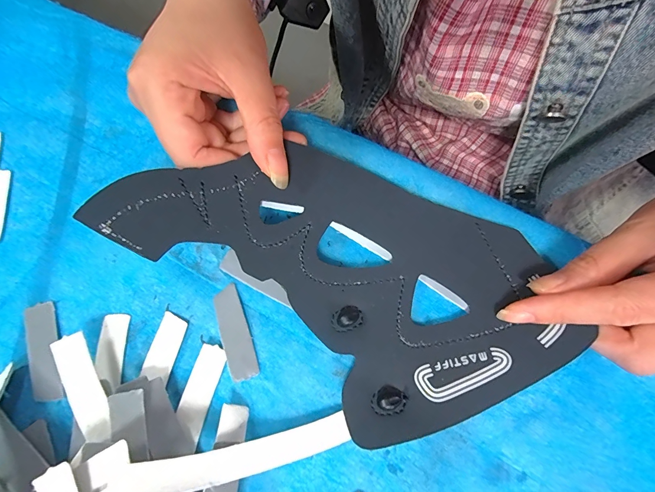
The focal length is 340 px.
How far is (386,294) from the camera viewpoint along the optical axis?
17.6 cm

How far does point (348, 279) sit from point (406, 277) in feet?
0.102

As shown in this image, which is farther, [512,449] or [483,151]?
[483,151]

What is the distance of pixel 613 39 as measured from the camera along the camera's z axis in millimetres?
153

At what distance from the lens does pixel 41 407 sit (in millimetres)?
155

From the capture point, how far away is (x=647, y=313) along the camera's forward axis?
5.47 inches

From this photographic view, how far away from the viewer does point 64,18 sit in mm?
245

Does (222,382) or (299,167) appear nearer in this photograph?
(222,382)

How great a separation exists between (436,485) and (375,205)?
0.447 feet

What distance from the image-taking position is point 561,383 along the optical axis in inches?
6.55

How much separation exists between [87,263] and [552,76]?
26.2 centimetres

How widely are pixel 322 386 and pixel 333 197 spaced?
9.6 cm

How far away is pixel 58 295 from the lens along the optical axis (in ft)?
0.569

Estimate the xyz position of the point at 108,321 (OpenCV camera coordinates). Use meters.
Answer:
(-0.110, 0.038, 0.170)

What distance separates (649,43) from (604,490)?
0.194 metres

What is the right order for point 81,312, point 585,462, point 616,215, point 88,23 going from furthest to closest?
1. point 616,215
2. point 88,23
3. point 81,312
4. point 585,462

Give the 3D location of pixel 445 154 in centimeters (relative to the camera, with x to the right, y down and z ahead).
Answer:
(10.5, -8.1, 30.0)

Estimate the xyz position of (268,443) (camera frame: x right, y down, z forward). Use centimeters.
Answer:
(-2.5, 8.4, 14.4)

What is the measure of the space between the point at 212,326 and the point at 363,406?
8.4cm

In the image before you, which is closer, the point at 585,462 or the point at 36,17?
the point at 585,462

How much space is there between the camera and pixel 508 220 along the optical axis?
194 mm

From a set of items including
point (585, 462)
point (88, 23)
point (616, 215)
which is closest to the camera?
point (585, 462)

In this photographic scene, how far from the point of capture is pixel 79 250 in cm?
18.1
